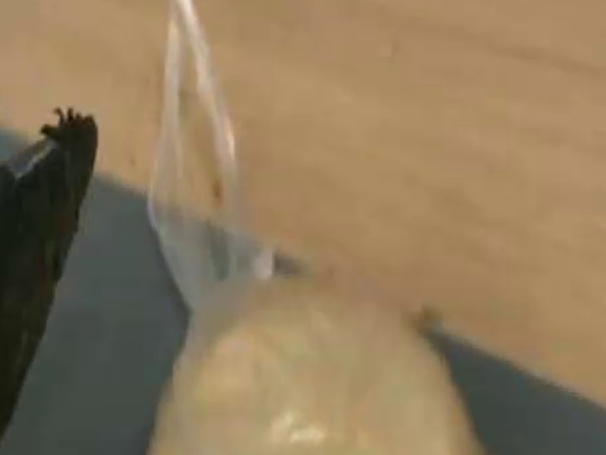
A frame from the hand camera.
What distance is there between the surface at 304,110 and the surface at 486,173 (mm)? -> about 73 mm
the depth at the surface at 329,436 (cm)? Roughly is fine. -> about 12 cm
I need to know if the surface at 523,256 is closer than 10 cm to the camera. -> no
